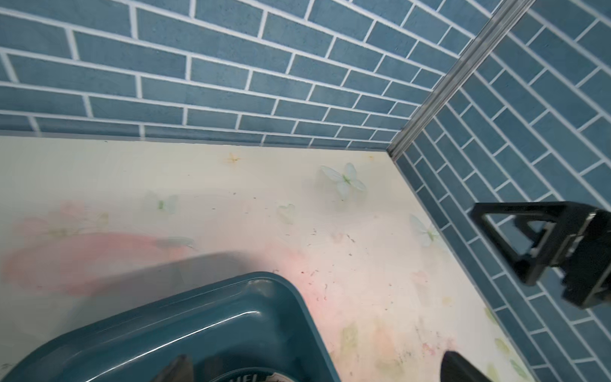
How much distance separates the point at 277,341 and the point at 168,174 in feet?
0.931

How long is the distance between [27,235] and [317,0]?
0.457 meters

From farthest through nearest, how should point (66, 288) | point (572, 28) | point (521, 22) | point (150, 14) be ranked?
1. point (521, 22)
2. point (572, 28)
3. point (150, 14)
4. point (66, 288)

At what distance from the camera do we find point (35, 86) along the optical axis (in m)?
0.345

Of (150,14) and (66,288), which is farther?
(150,14)

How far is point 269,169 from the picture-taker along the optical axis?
1.638 ft

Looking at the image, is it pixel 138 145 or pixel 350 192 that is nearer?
pixel 138 145

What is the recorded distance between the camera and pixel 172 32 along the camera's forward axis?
1.177 ft

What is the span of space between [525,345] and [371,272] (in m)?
0.427

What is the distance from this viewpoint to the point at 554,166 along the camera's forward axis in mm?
488

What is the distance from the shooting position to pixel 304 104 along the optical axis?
53.4 centimetres

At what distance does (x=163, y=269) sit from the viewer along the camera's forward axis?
318 mm

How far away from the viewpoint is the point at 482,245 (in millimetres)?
596

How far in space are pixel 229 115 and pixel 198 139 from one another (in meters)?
0.073

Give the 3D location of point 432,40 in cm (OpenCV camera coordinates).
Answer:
(26.3, -28.5, 54.3)

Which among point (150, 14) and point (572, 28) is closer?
point (150, 14)

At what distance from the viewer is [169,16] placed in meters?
0.346

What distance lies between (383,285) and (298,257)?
170 mm

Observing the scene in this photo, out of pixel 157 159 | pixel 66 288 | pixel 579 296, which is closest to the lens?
pixel 579 296

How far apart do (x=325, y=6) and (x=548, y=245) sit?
0.404 metres

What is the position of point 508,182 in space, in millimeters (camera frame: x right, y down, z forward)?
(455, -15, 552)

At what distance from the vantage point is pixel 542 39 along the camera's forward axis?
51.1 cm

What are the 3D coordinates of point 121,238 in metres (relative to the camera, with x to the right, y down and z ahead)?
(-0.230, 0.056, 0.323)
